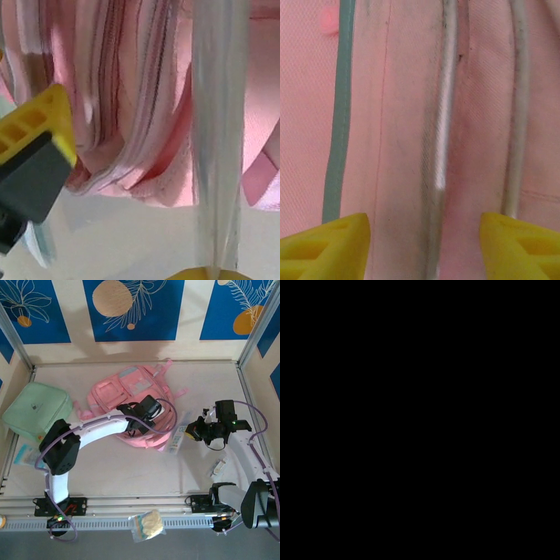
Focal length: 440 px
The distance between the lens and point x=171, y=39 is 0.173 m.
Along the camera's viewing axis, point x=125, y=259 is 0.440 m out.
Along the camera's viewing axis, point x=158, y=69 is 0.180 m out.
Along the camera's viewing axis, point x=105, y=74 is 0.210 m out.
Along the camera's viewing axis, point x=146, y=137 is 0.200 m out.
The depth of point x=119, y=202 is 0.409 m.
